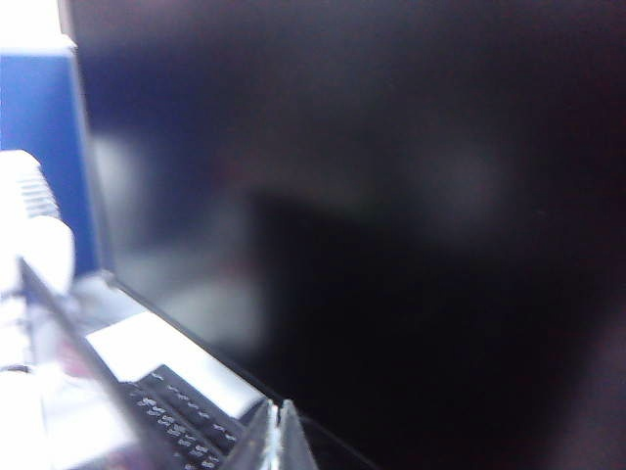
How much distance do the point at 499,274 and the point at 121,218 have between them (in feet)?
1.29

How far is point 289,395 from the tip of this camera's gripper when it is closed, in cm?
28.6

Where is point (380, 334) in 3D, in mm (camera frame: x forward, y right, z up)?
(279, 38, -63)

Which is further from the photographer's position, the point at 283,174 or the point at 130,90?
the point at 130,90

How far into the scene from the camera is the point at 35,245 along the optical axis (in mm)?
595

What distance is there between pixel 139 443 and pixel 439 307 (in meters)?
0.17

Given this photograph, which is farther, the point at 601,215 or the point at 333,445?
the point at 333,445

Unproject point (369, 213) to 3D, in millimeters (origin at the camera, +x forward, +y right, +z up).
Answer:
(257, 29, 11)

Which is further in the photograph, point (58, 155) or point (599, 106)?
point (58, 155)

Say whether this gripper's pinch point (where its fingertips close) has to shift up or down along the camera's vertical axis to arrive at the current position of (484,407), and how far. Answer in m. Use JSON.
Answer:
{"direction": "down", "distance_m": 0.058}

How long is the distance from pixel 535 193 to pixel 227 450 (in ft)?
1.29

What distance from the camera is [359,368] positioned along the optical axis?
0.30 metres

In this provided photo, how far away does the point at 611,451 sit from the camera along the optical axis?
8.14 inches

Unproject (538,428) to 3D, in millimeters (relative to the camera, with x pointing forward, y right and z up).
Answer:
(228, 112, -99)

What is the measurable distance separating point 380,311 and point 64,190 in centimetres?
74.4

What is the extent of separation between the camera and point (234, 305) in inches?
14.94

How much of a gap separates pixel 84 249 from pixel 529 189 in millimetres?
860

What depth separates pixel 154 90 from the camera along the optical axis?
363mm

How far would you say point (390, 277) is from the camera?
26.1cm

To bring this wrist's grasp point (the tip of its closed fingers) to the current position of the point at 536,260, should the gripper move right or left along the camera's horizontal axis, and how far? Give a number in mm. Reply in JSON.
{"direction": "right", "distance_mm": 109}

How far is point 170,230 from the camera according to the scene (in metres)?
0.41

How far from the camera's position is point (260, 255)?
0.33m

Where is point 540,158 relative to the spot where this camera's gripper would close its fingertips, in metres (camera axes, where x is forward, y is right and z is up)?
(0.096, 0.104, 0.069)

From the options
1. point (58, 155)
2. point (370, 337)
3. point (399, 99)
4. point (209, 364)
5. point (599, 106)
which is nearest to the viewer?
point (599, 106)

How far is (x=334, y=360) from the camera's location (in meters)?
0.32

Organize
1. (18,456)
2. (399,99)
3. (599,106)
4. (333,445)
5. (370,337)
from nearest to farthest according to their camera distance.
(599,106) < (399,99) < (370,337) < (333,445) < (18,456)

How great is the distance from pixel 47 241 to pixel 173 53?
0.40 metres
